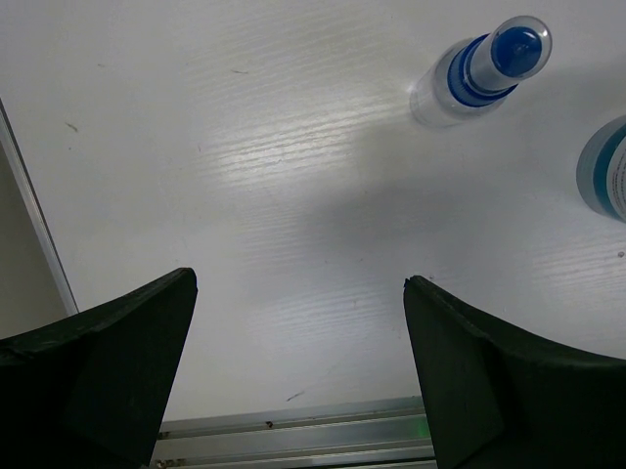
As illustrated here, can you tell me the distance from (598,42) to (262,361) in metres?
0.29

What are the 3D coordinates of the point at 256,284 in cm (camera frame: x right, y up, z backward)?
(-4.0, -3.3, -27.2)

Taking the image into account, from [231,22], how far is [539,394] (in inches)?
9.81

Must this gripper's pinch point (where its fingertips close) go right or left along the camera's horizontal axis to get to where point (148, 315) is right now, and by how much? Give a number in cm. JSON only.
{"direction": "left", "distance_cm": 4.1}

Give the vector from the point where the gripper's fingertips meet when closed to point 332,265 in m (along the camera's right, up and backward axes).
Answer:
(0.019, -0.002, -0.112)

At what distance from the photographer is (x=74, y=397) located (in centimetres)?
7.6

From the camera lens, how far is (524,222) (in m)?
0.24

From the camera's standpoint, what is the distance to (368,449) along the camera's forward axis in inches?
12.07

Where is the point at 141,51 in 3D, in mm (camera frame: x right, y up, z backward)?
(-111, 121, -246)

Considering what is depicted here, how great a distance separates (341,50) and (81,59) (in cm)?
17.3

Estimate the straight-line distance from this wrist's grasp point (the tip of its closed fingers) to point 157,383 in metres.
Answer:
0.06

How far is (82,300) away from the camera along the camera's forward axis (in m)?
0.30

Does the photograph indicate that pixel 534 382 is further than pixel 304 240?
No

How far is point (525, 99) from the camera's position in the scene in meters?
0.22

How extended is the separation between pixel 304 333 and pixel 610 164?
0.680ft

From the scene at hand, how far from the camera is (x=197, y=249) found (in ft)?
0.89

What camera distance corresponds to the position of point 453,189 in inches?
9.41

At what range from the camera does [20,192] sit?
0.933 feet

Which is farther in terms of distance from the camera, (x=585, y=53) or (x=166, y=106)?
(x=166, y=106)

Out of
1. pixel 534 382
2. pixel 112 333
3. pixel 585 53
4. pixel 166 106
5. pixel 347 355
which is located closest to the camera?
pixel 534 382

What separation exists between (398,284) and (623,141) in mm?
143

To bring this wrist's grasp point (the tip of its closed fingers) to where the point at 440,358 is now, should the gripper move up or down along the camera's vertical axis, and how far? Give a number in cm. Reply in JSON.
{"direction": "down", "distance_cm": 1.7}

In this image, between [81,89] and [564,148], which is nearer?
[564,148]

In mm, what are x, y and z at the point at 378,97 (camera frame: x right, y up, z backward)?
(39, 86, -233)

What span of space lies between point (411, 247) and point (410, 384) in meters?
0.10

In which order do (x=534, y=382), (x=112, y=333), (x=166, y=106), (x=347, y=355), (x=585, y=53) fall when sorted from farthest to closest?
1. (x=347, y=355)
2. (x=166, y=106)
3. (x=585, y=53)
4. (x=112, y=333)
5. (x=534, y=382)

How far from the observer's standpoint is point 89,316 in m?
0.10
